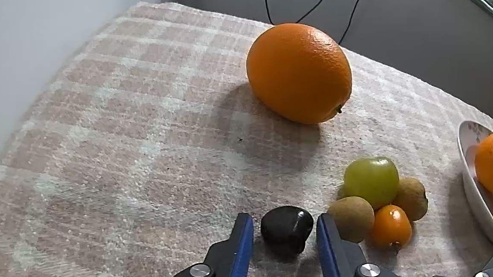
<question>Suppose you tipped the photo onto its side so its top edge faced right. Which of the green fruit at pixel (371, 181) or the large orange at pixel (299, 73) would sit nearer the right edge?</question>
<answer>the large orange</answer>
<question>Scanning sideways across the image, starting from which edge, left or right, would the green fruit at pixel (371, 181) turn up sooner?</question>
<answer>right</answer>
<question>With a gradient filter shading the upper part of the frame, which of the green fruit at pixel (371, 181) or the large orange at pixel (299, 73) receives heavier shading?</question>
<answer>the large orange</answer>
